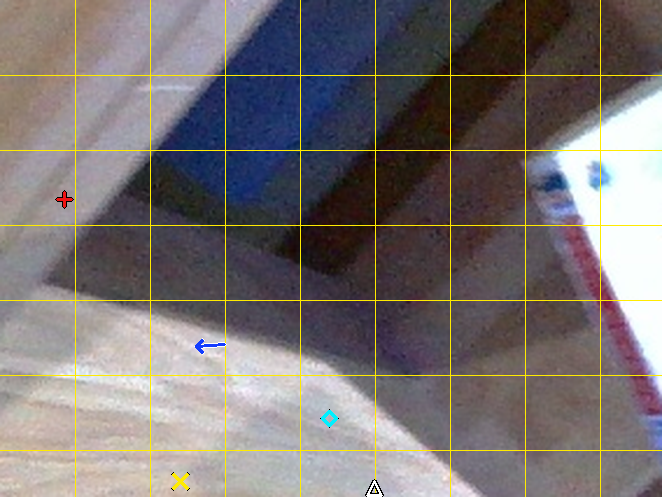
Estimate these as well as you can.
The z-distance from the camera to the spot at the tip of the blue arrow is 54 cm.
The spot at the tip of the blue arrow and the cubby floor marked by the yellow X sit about 12 cm from each other.
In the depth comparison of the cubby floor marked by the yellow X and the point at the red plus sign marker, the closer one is the point at the red plus sign marker.
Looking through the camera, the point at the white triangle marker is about 57 cm away.
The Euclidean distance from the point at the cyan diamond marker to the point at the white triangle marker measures 5 cm.
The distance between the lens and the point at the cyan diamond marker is 60 cm.
